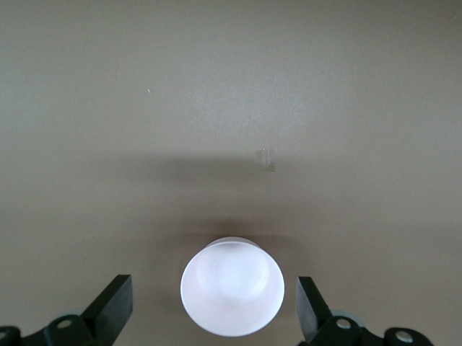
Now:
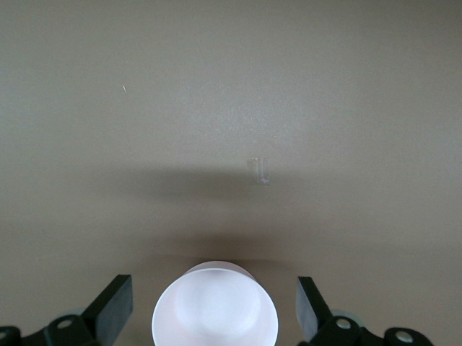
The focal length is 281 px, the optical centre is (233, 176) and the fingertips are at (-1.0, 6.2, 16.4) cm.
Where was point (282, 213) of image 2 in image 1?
[287, 196]
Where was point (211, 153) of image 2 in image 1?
[225, 145]
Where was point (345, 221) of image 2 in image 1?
[344, 202]
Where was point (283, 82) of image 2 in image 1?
[286, 82]
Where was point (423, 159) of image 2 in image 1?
[411, 147]
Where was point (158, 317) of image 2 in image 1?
[185, 285]
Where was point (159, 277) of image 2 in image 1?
[183, 251]
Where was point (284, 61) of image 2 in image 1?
[287, 64]
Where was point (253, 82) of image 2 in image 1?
[260, 83]
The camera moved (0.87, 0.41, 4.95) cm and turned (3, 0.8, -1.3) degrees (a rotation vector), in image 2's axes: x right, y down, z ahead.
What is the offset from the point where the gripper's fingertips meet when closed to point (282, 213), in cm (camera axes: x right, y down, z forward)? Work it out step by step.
In image 1: (287, 196)
Lens distortion: small
With the camera's turn undone = (287, 196) rotated by (-3, -0.8, 1.3) degrees = (283, 212)
Parallax in x = 283 - 282 = 1 px, too small to triangulate
Depth: about 29.9 cm
Right of the camera = (x - centre x) * depth / focal length = (282 - 233) * 29.9 / 281 = 5.2 cm
Down from the camera = (y - centre y) * depth / focal length = (213 - 176) * 29.9 / 281 = 3.9 cm
Offset = (right, down, depth) - fingertips = (5.2, 3.9, 29.9) - (-1.0, 6.2, 16.4) = (6.2, -2.3, 13.5) cm
Would closing now pinch that exact spot? no
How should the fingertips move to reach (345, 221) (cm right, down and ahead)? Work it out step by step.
In image 1: (344, 202)
Lens distortion: small
With the camera's turn undone = (344, 202) rotated by (-3, -0.8, 1.3) degrees = (339, 219)
Parallax in x = 339 - 345 = -6 px, too small to triangulate
Depth: about 30.0 cm
Right of the camera: about 12.1 cm
Down from the camera: about 4.9 cm
Offset = (right, down, depth) - fingertips = (12.1, 4.9, 30.0) - (-1.0, 6.2, 16.4) = (13.1, -1.3, 13.6) cm
Would closing now pinch that exact spot? no
